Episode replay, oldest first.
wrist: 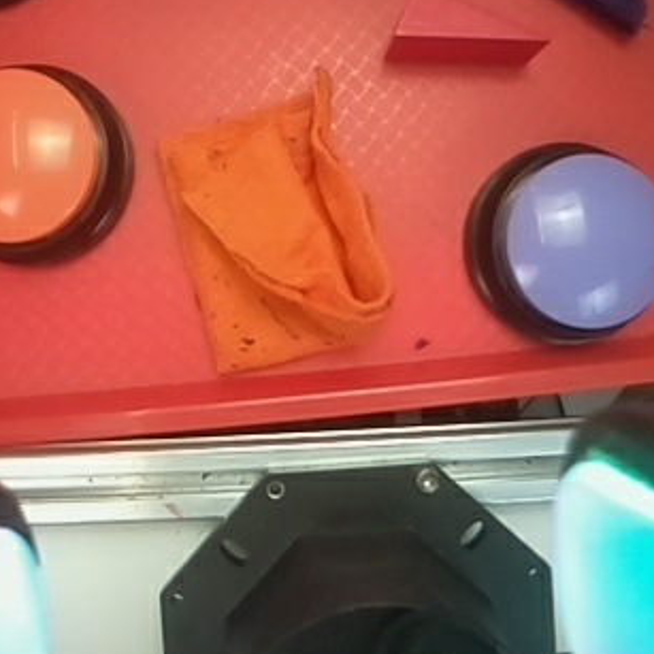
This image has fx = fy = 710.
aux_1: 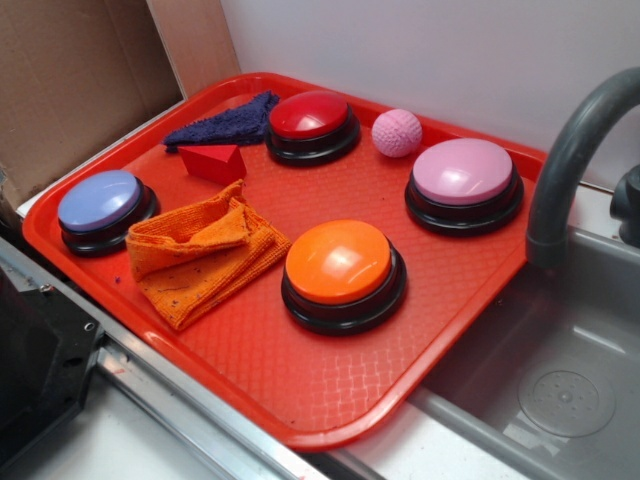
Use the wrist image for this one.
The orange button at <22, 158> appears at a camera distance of 276 millimeters.
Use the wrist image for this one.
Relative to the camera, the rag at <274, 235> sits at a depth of 281 millimeters.
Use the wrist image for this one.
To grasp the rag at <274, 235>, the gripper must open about 79 millimeters.
